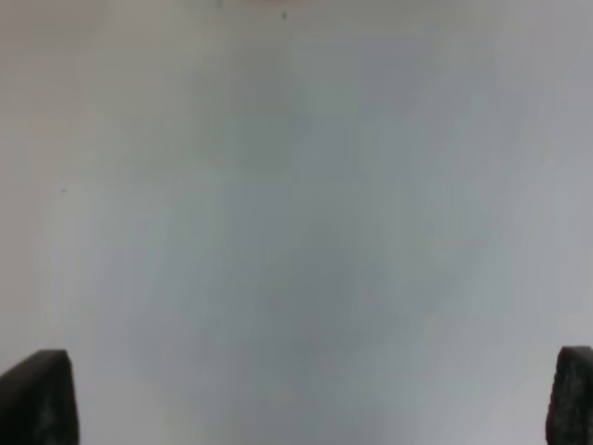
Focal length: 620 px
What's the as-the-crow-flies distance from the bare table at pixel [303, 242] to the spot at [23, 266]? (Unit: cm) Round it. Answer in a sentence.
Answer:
The spot at [23, 266] lies at a distance from the bare table at pixel [303, 242] of about 15 centimetres.
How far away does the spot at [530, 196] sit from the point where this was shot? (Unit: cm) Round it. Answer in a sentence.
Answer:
Seen from the camera, the spot at [530, 196] lies at a depth of 33 centimetres.
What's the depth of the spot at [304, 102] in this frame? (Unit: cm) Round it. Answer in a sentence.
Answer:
Measured from the camera, the spot at [304, 102] is 33 centimetres away.
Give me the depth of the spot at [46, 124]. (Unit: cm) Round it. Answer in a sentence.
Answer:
In this image, the depth of the spot at [46, 124] is roughly 33 centimetres.
